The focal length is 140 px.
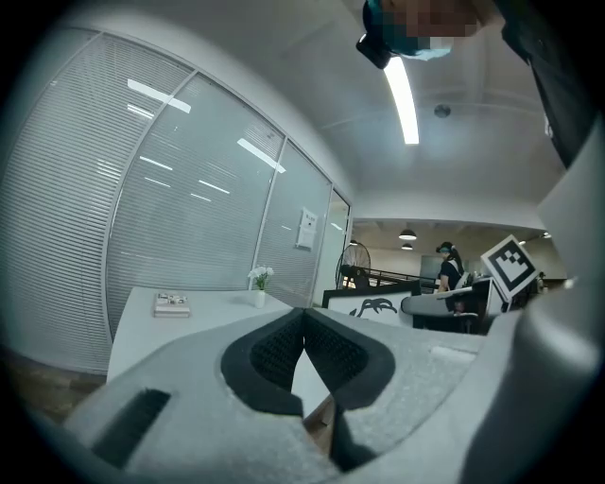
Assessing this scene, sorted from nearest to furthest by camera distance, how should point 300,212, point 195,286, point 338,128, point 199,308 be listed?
point 199,308 → point 195,286 → point 300,212 → point 338,128

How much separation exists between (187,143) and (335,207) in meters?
2.228

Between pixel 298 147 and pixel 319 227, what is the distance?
3.583ft

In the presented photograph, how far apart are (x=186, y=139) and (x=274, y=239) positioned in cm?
112.6

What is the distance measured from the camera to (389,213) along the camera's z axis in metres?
2.606

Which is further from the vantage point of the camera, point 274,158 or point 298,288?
point 298,288

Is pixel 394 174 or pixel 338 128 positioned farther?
pixel 394 174

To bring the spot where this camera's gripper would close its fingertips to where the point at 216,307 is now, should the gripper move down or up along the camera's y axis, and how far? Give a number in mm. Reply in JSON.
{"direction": "down", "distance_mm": 351}

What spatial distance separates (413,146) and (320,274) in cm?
271.6

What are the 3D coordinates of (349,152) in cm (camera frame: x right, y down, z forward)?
(91.4, -174.1, 250.9)

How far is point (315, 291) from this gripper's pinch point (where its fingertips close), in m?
2.151

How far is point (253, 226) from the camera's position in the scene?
121.5 cm

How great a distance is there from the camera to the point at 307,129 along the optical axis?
1.670m

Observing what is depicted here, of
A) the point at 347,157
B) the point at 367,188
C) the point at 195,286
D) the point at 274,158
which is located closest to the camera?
the point at 195,286

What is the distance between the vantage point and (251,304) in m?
0.905

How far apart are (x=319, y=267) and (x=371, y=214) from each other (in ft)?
5.612

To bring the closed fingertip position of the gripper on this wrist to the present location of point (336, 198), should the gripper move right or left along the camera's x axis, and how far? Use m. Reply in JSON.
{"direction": "right", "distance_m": 0.581}

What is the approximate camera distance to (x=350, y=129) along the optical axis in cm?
199.4

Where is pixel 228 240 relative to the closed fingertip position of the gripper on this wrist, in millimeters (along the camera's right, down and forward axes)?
(-596, -49, 935)

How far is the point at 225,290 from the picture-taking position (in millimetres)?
1039

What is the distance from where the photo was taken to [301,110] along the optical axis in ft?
5.016

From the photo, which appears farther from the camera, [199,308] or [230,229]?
[230,229]

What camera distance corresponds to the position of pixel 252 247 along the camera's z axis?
122.6cm

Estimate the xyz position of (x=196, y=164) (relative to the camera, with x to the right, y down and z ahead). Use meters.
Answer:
(-0.742, -0.521, 0.785)

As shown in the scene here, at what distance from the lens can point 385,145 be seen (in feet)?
6.761

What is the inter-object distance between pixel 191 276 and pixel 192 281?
36 millimetres

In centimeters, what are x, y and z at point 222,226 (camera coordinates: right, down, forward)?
(-61.3, -10.4, 100.0)
